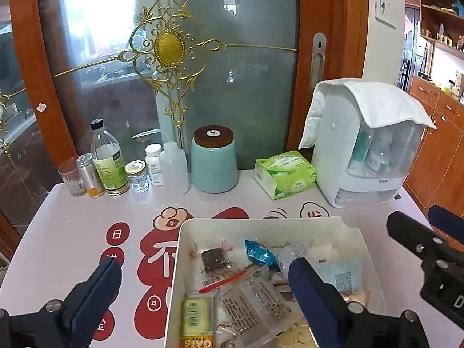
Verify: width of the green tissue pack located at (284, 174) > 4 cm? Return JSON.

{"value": true}

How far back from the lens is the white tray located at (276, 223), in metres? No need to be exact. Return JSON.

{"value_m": 0.35}

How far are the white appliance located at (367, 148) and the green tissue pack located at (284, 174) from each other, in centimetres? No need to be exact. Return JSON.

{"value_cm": 20}

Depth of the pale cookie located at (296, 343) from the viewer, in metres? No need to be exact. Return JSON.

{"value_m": 0.24}

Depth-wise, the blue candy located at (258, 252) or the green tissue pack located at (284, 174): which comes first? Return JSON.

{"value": "blue candy"}

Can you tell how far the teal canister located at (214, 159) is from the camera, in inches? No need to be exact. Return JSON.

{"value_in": 18}

